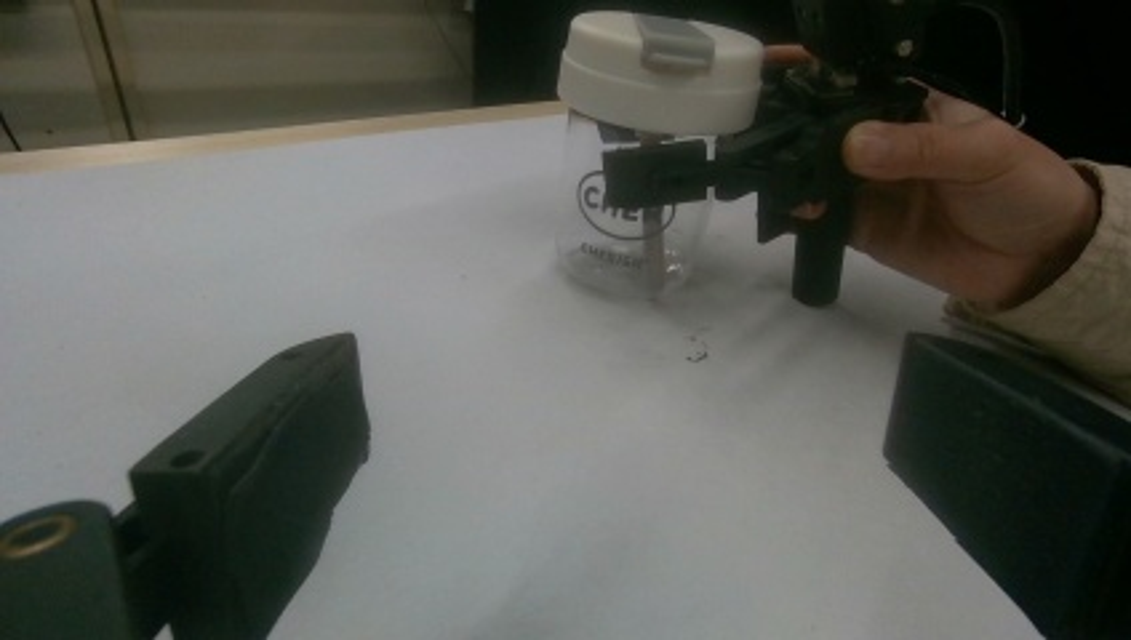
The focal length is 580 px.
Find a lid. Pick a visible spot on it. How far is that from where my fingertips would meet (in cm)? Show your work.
Where the fingertips would meet: pixel (615, 358), depth ≈ 11.4 cm
Lid: pixel (662, 73), depth ≈ 20.6 cm
Forward = object depth - fingertip depth = 20.6 - 11.4 = 9.2 cm
Right of the fingertips ≈ 2.5 cm
Down from the fingertips ≈ -9.6 cm
Straight-line distance = √(forward² + right² + down²) = √(9.2² + 2.5² + (-9.6)²) = 13.5 cm
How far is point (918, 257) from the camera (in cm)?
26.0
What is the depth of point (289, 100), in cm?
145.5
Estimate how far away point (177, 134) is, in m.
1.29
